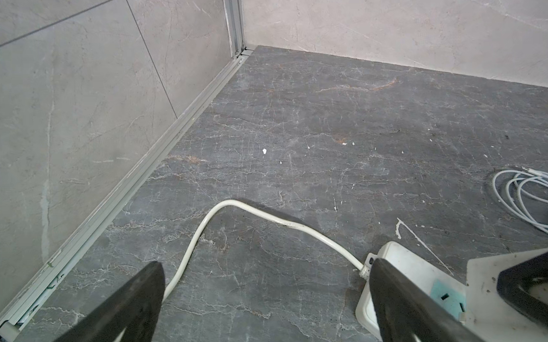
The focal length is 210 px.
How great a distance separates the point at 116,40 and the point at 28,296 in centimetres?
33.1

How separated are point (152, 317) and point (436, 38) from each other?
62.2 cm

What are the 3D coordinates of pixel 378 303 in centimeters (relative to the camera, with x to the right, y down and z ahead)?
(4.2, 4.9, 9.1)

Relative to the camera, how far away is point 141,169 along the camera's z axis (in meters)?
0.388

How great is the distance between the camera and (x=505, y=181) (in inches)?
12.02

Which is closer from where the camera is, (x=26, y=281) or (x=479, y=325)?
(x=479, y=325)

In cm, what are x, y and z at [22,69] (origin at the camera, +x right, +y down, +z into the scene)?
(-27.7, -10.4, 21.8)

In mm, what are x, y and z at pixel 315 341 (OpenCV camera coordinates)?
(38, 148, 214)

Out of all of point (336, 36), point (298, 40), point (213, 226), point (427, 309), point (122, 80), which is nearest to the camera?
point (427, 309)

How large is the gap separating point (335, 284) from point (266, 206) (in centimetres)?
11.4

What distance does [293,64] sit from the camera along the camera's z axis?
19.42 inches

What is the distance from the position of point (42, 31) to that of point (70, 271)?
258mm

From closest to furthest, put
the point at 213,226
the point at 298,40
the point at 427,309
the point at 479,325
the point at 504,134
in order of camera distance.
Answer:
1. the point at 427,309
2. the point at 479,325
3. the point at 213,226
4. the point at 504,134
5. the point at 298,40

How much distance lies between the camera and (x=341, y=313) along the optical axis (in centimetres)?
22.6

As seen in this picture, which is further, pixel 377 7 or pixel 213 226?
pixel 377 7

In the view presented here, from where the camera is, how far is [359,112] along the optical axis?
15.38 inches

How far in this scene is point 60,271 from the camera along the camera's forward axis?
26.7 cm

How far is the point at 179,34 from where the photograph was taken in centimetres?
40.1

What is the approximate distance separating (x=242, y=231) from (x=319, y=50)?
0.482 m

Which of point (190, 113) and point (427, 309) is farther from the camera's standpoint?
point (190, 113)

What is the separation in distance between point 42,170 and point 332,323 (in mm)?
381

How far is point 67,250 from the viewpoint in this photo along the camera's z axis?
1.000 ft

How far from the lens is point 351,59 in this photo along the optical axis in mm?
498
